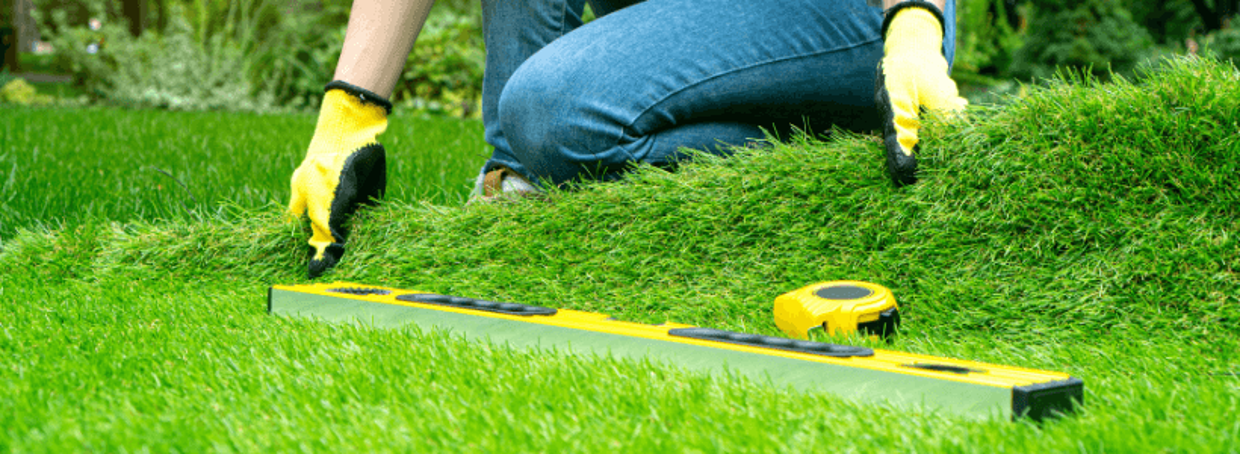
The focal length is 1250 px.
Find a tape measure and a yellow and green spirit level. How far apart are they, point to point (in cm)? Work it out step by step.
Tape measure: pixel (838, 309), depth ≈ 84.5 cm
Yellow and green spirit level: pixel (703, 350), depth ≈ 78.4 cm
Difference in the image plane ≈ 9.8 cm
Depth difference = 84.5 - 78.4 = 6.1 cm
Straight-line distance = sqrt(difference in the image plane^2 + depth difference^2) = sqrt(9.8^2 + 6.1^2) = 11.5 cm
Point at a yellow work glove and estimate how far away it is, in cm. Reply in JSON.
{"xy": [341, 168], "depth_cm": 112.7}
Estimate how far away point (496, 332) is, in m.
0.87
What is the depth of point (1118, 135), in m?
0.91
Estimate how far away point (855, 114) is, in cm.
117.0
